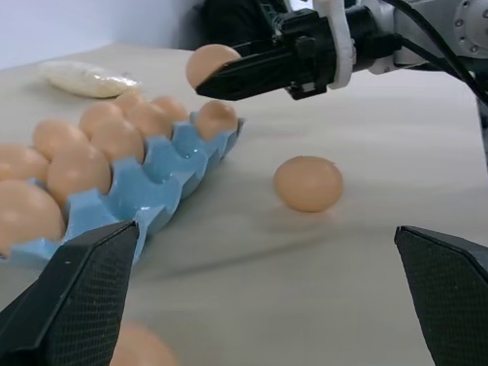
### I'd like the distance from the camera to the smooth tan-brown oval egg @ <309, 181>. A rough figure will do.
about 10 inches

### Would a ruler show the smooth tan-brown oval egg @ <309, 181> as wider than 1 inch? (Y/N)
Y

